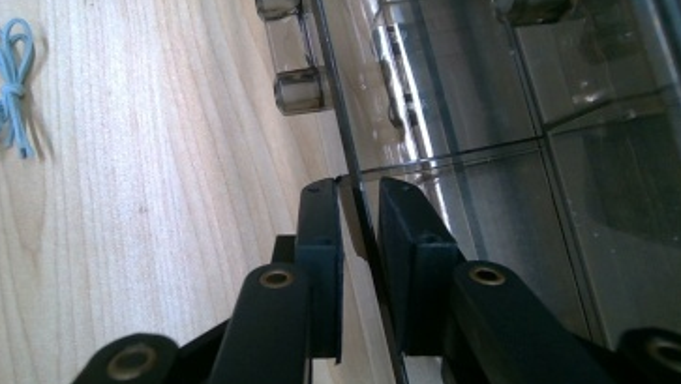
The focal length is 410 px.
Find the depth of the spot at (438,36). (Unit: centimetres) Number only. 15.8
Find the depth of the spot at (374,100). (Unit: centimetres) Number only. 15.2
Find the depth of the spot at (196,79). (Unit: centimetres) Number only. 15.0
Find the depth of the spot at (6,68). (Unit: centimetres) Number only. 13.3
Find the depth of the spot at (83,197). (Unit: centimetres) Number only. 13.9
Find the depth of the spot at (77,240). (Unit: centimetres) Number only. 13.7
